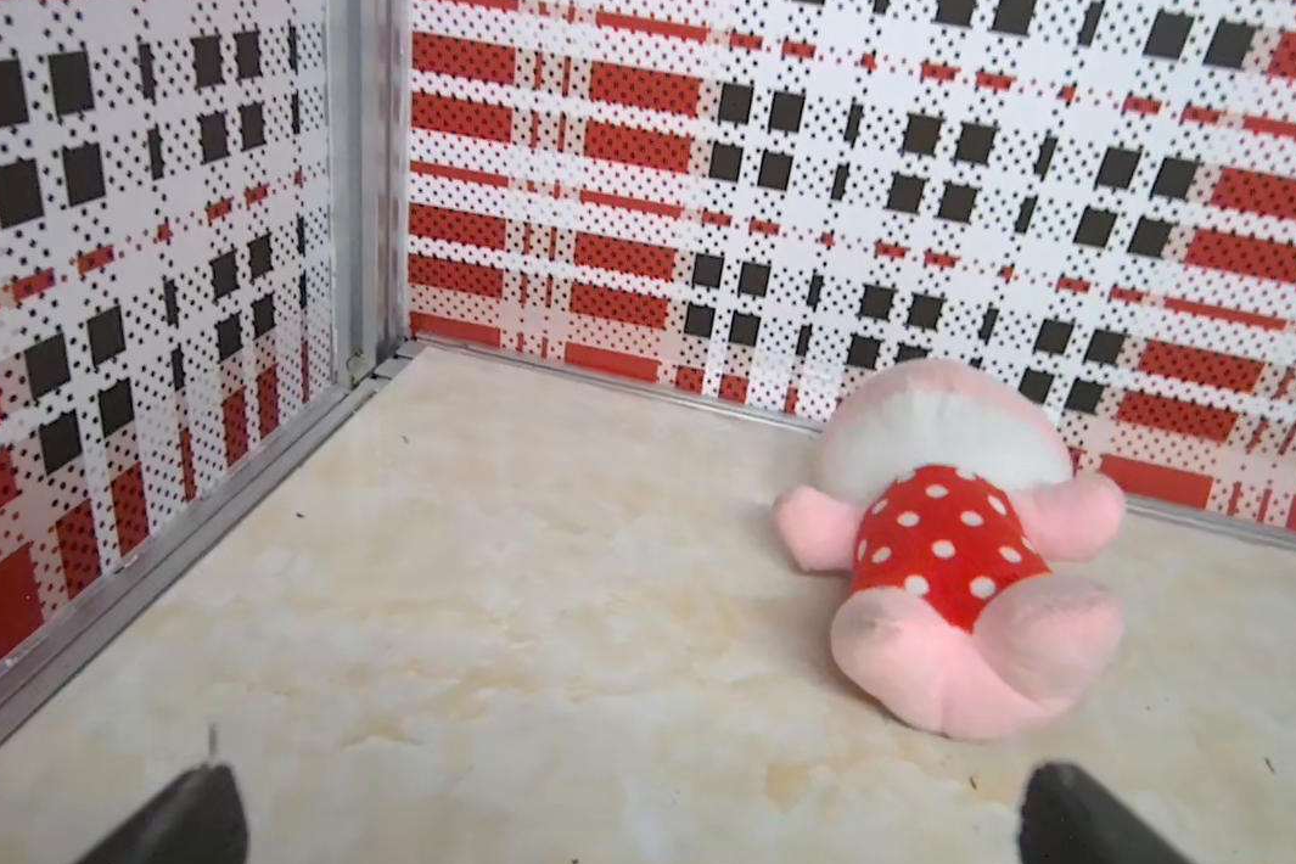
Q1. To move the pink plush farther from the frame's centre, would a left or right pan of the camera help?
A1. left

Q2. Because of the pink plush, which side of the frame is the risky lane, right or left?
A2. right

